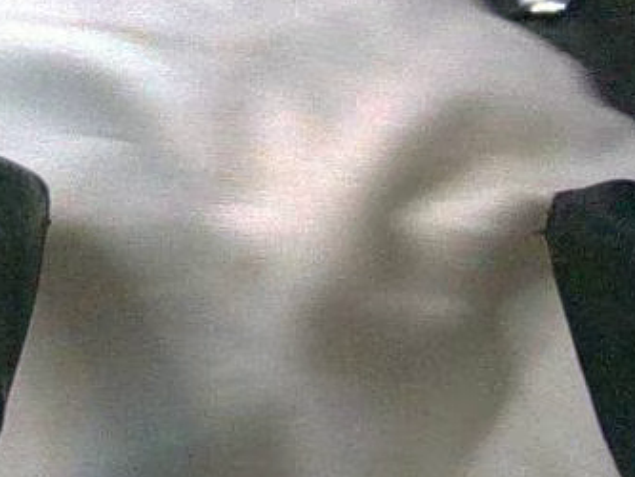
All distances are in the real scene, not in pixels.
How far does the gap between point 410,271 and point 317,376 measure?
2.0 centimetres

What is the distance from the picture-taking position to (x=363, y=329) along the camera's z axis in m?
0.108

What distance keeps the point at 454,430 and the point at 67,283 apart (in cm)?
5.7

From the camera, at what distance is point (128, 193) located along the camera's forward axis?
0.107 m

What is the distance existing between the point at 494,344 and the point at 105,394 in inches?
2.14

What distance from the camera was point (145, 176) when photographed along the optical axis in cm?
10.9

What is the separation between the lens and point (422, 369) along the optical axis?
0.366 feet

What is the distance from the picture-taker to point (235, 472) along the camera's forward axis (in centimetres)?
10.3

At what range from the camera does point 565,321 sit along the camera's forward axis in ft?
0.371

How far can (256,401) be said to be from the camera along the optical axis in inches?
4.09

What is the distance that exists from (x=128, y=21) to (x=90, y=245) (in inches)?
1.63

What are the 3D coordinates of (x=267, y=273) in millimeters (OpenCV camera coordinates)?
(-7, 5, 105)

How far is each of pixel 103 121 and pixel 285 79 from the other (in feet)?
0.101

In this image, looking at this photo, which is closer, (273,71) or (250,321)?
(250,321)

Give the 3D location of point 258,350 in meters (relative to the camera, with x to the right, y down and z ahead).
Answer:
(-0.008, 0.015, 0.104)

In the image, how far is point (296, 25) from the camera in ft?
0.443

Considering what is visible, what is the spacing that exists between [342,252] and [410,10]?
0.060 m

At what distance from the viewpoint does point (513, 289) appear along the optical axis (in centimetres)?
11.4

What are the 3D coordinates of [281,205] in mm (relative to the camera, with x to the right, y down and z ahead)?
(-5, -5, 109)
